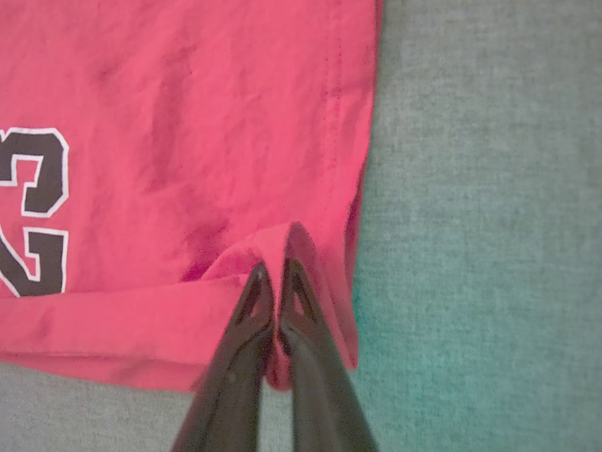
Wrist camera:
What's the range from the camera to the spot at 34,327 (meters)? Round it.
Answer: 0.15 m
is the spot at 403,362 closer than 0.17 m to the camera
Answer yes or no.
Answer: Yes
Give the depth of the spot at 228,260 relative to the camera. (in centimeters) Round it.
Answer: 12 cm
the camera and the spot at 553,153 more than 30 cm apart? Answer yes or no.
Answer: No
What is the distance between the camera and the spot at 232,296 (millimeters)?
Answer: 119 mm
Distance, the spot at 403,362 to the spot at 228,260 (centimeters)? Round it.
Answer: 7 cm
